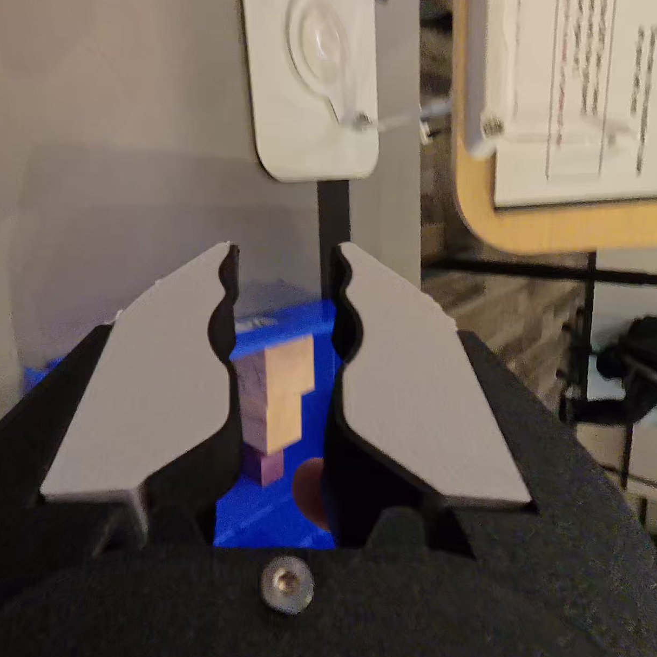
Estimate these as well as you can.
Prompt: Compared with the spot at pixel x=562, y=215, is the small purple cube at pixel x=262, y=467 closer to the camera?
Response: no

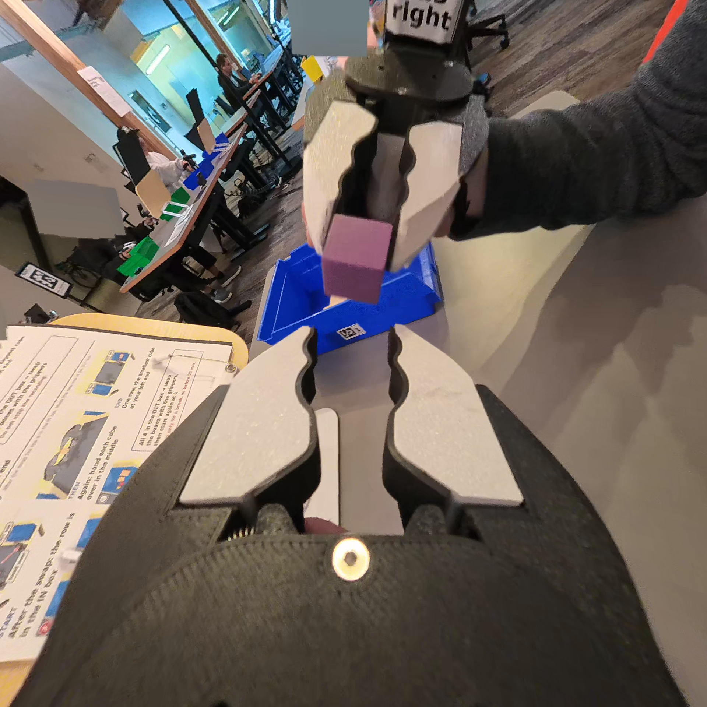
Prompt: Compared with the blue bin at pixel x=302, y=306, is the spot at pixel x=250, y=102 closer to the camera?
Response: no

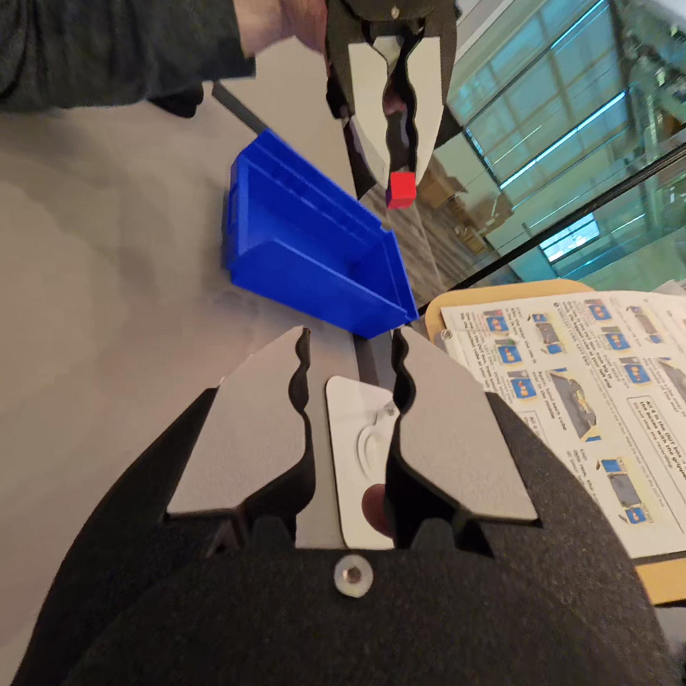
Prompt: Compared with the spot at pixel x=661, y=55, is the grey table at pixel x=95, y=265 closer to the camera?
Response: yes

